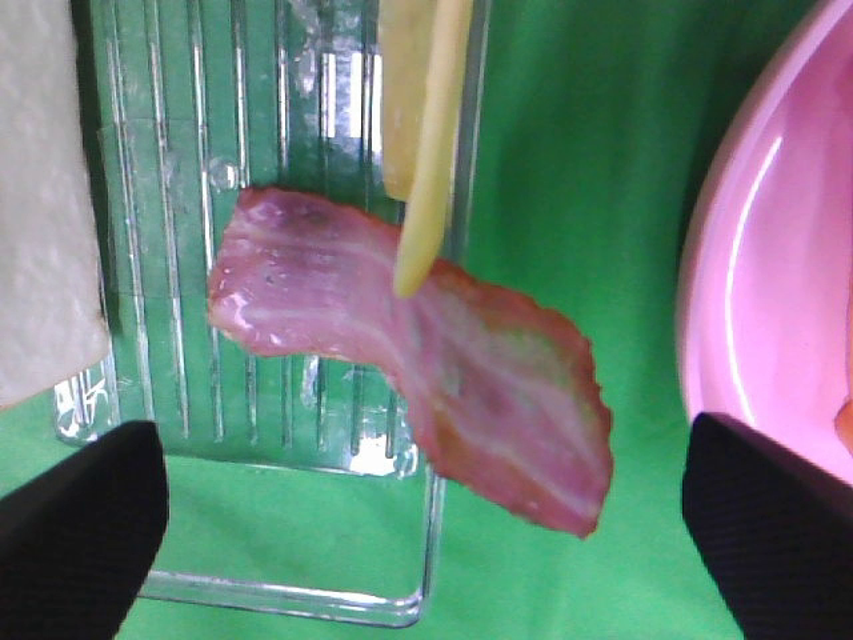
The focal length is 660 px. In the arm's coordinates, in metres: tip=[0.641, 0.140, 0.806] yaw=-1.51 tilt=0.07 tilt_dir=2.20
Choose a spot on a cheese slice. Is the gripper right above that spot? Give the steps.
Cheese slice: at (55, 334)
Going straight down, the gripper lands at: (427, 418)
Gap right in the image ~ -0.099 m
Gap up in the image ~ -0.005 m (as if seen from straight overhead; perspective puts the point's pixel above the landing spot)
Image right, in the arm's axes = (cos(yaw), sin(yaw)) = (cos(-1.51), sin(-1.51)) = (0.061, -0.998)
Image up, in the arm's axes = (-sin(yaw), cos(yaw)) = (0.998, 0.061)
Move = gap right * image right + gap up * image up = -0.099 * (0.061, -0.998) + (-0.005) * (0.998, 0.061) = (-0.011, 0.098) m
Target = tip + move = (0.641, 0.140) + (-0.011, 0.098) = (0.630, 0.238) m
Length of the move = sqrt((-0.011)**2 + 0.098**2) = 0.099 m
Lined up (within 0.02 m)? 0.099 >= 0.02, so no
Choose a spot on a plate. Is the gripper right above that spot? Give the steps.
Plate: at (768, 247)
Going straight down, the gripper lands at: (427, 418)
Gap right in the image ~ 0.084 m
Gap up in the image ~ 0.022 m
Image right, in the arm's axes = (cos(yaw), sin(yaw)) = (cos(-1.51), sin(-1.51)) = (0.061, -0.998)
Image up, in the arm's axes = (-sin(yaw), cos(yaw)) = (0.998, 0.061)
Move = gap right * image right + gap up * image up = 0.084 * (0.061, -0.998) + 0.022 * (0.998, 0.061) = (0.027, -0.082) m
Target = tip + move = (0.641, 0.140) + (0.027, -0.082) = (0.668, 0.058) m
Length of the move = sqrt(0.027**2 + (-0.082)**2) = 0.086 m
Lined up (within 0.02 m)? 0.086 >= 0.02, so no
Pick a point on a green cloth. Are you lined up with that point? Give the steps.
Green cloth: at (615, 96)
Going straight down, the gripper lands at: (427, 418)
Gap right in the image ~ 0.043 m
Gap up in the image ~ 0.058 m
Image right, in the arm's axes = (cos(yaw), sin(yaw)) = (cos(-1.51), sin(-1.51)) = (0.061, -0.998)
Image up, in the arm's axes = (-sin(yaw), cos(yaw)) = (0.998, 0.061)
Move = gap right * image right + gap up * image up = 0.043 * (0.061, -0.998) + 0.058 * (0.998, 0.061) = (0.061, -0.039) m
Target = tip + move = (0.641, 0.140) + (0.061, -0.039) = (0.702, 0.101) m
Length of the move = sqrt(0.061**2 + (-0.039)**2) = 0.072 m
Lined up (within 0.02 m)? 0.072 >= 0.02, so no
